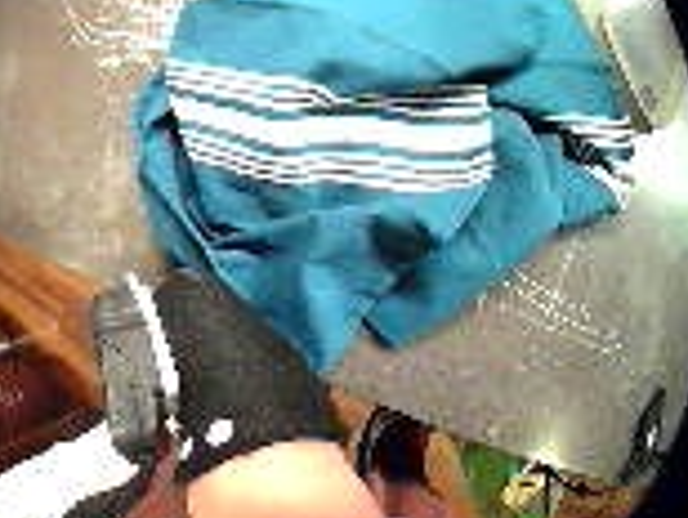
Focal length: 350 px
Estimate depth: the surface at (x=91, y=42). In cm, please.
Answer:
25.8
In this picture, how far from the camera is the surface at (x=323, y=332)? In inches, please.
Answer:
8.9
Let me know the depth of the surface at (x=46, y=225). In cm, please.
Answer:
28.9
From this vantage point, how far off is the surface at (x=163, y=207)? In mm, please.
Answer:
229
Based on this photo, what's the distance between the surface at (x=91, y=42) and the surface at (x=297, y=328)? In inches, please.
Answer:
13.8
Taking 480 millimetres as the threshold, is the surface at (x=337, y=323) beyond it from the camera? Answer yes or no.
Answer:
no
